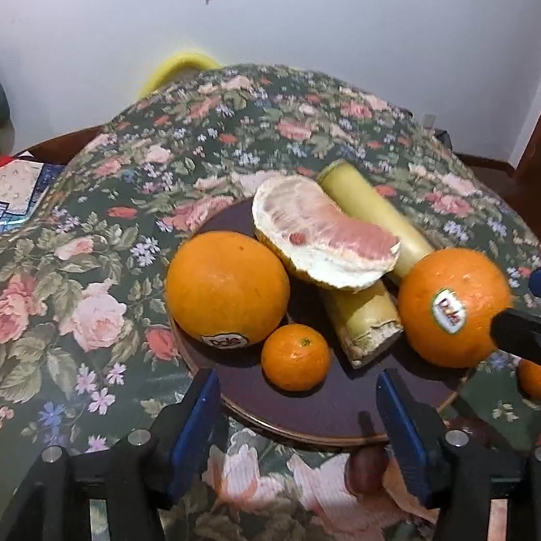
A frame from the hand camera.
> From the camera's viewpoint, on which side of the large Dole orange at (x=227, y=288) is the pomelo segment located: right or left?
Right
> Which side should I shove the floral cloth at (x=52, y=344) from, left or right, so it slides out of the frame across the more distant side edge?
Left
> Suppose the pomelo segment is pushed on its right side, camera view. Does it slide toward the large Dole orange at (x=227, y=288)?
Yes
